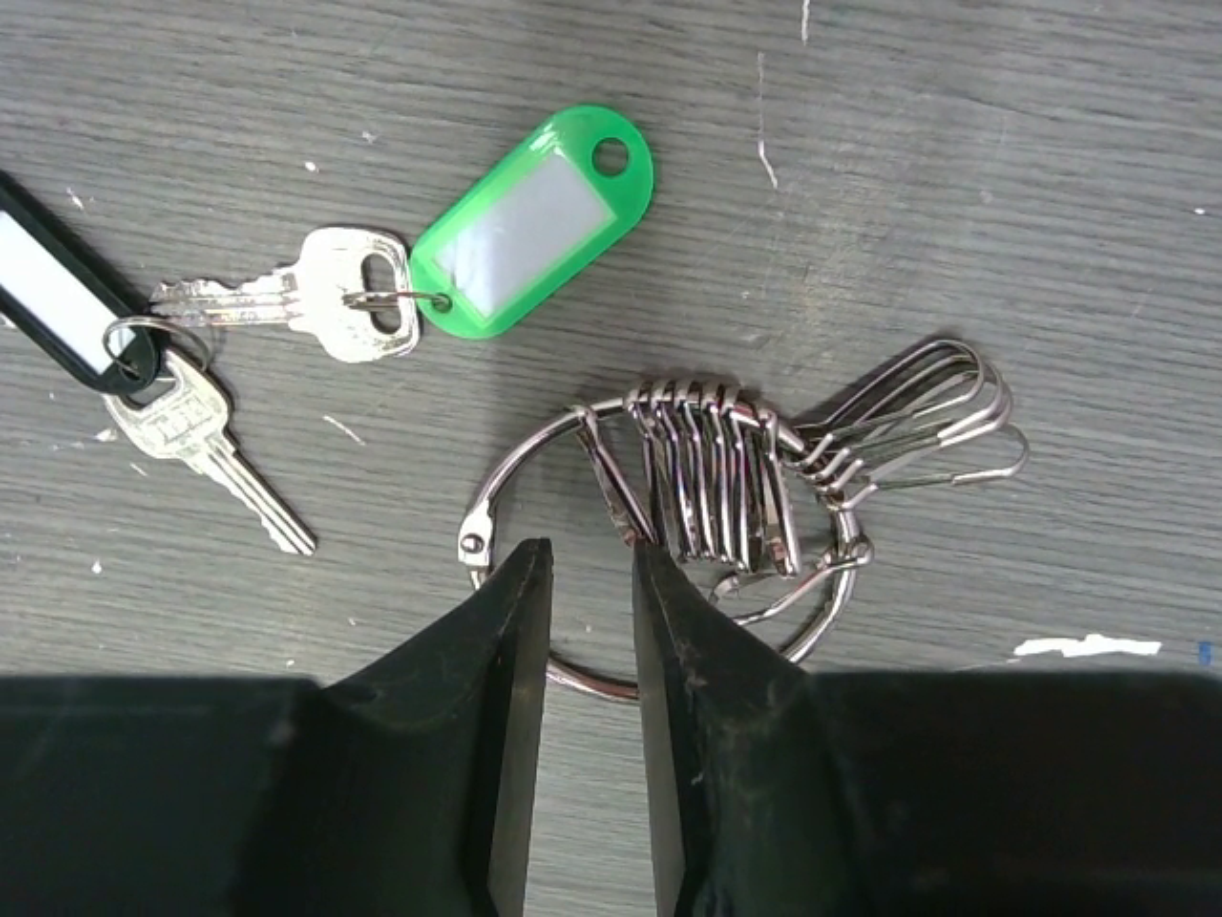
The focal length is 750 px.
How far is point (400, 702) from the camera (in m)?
0.071
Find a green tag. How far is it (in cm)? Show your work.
Location: (548, 209)
Edge pixels: (431, 318), (636, 130)
Span in pixels = sqrt((636 - 431)**2 + (318 - 130)**2) = 278 px
Actual span ~ 4.8 cm
Depth = focal length * actual span / span in pixels = 750 * 4.8 / 278 = 12.9 cm
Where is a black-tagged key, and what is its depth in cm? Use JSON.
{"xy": [62, 295], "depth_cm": 13.8}
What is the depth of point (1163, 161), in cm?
12.0
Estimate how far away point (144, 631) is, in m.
0.184
